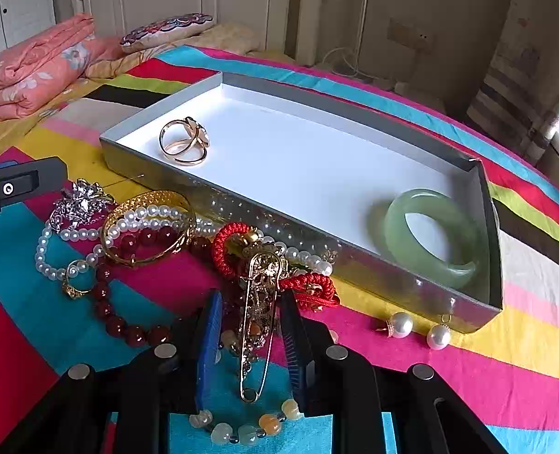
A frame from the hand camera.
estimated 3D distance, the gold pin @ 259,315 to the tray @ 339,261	55 mm
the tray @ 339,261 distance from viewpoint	148 mm
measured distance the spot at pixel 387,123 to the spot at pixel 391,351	205 mm
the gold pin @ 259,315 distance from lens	116 mm
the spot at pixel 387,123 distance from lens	247 mm
